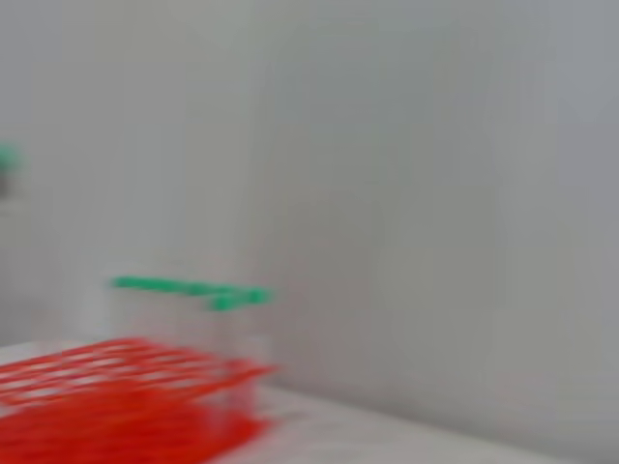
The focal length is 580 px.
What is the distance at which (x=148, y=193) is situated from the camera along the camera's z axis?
2.210 ft

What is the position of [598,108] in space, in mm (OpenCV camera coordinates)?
(192, -85, 403)

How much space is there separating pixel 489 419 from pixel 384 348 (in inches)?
4.01

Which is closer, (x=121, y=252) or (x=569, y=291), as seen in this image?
(x=569, y=291)

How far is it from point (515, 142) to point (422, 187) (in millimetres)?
80

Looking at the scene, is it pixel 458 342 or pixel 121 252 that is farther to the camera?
pixel 121 252

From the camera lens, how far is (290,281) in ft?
1.868

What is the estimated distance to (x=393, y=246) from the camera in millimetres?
500

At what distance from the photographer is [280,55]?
1.830 feet

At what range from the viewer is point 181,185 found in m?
0.644

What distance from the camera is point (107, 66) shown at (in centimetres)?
69.8

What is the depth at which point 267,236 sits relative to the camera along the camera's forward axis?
0.582 meters

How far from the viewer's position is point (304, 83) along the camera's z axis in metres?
0.543

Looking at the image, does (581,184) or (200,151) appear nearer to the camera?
(581,184)

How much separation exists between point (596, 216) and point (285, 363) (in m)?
0.313

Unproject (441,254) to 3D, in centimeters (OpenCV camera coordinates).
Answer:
(10.2, 1.7, 47.5)

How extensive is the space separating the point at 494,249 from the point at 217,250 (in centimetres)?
29.5

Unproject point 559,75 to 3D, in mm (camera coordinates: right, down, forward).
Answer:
(171, -111, 415)

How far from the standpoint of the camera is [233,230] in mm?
607

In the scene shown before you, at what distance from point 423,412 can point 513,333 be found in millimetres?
105

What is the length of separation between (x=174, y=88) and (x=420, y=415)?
42.0cm
